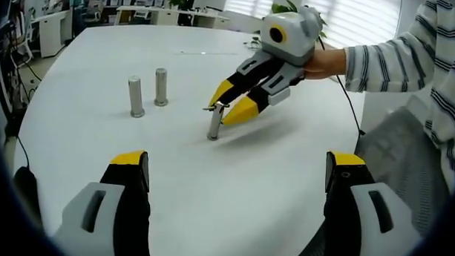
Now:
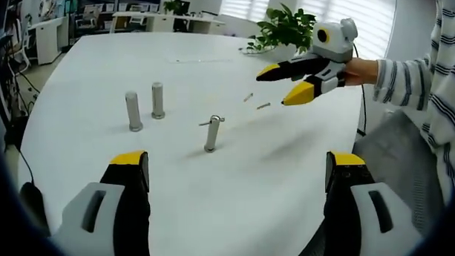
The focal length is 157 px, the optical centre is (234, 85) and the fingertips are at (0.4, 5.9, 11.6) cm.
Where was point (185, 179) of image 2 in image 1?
[186, 168]
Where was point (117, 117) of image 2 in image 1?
[119, 104]
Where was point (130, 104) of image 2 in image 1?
[132, 90]
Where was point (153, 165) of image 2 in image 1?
[154, 155]
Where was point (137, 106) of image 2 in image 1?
[140, 92]
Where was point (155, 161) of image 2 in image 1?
[156, 148]
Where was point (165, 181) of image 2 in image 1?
[166, 169]
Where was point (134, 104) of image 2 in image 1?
[137, 90]
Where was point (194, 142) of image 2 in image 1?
[196, 130]
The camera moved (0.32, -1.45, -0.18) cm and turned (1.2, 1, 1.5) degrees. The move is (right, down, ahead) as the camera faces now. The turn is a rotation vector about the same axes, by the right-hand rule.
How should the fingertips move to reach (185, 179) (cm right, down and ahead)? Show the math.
Same point in image 1: (186, 168)
Lens distortion: too large to triangulate
Depth by eye: about 17.0 cm
Right of the camera: about -6.5 cm
Down from the camera: about 12.2 cm
Offset = (right, down, depth) - fingertips = (-6.5, 12.2, 17.0) - (0.4, 5.9, 11.6) = (-6.9, 6.3, 5.4) cm
Between the fingers? no
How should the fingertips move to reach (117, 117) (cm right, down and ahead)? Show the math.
Same point in image 1: (119, 104)
Lens distortion: too large to triangulate
Depth by eye: about 22.3 cm
Right of the camera: about -21.3 cm
Down from the camera: about 5.8 cm
Offset = (right, down, depth) - fingertips = (-21.3, 5.8, 22.3) - (0.4, 5.9, 11.6) = (-21.7, -0.1, 10.7) cm
Between the fingers? no
